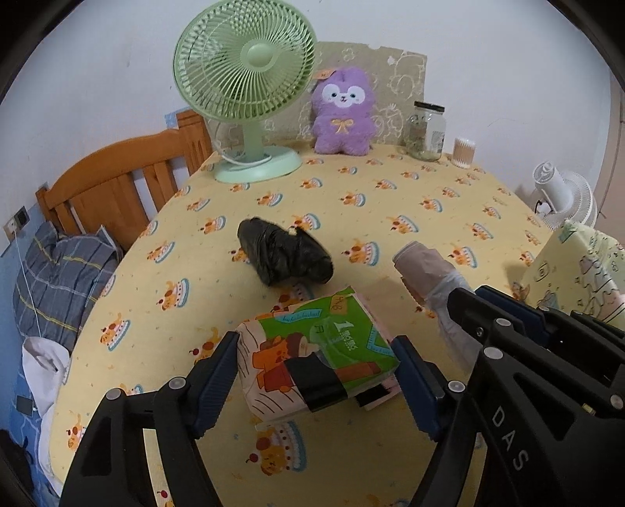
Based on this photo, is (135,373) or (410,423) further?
(135,373)

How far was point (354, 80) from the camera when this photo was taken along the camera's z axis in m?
0.400

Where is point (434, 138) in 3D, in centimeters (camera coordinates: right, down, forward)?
(26.6, -30.0, 43.0)

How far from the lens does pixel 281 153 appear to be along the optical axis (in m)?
0.429

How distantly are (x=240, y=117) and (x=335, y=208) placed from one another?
199 mm

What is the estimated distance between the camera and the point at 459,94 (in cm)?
42.4

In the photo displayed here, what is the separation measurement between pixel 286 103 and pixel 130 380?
406 mm

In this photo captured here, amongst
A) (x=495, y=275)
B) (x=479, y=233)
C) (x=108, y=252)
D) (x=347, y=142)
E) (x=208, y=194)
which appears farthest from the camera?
(x=108, y=252)

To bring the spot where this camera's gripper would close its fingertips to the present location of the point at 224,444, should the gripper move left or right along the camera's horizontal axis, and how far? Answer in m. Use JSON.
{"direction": "left", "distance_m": 0.056}

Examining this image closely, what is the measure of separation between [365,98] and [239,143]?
1.100ft

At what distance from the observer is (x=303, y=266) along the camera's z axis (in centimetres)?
17.1

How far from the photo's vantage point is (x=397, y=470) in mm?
100

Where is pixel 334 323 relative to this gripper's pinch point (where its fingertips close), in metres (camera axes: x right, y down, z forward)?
(0.010, -0.010, -0.017)

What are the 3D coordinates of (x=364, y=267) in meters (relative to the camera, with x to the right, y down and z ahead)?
(0.046, -0.005, 0.223)

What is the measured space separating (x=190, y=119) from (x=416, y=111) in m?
0.536

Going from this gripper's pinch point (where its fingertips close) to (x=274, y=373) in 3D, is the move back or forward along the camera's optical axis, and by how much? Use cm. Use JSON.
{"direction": "back", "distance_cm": 3.3}

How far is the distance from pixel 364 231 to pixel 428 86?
20.42 inches

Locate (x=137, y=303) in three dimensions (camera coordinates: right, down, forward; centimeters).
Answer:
(-18.0, 3.1, 19.3)

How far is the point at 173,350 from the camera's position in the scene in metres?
0.160

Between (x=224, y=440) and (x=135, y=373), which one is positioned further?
(x=135, y=373)

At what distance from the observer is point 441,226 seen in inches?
10.82

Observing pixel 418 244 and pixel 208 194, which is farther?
pixel 208 194

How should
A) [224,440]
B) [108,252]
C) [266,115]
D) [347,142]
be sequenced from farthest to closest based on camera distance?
[108,252], [347,142], [266,115], [224,440]

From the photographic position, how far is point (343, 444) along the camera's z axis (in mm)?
116

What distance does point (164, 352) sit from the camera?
158 millimetres

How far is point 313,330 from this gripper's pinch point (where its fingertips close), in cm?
2.0

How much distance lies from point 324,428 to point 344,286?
119 mm
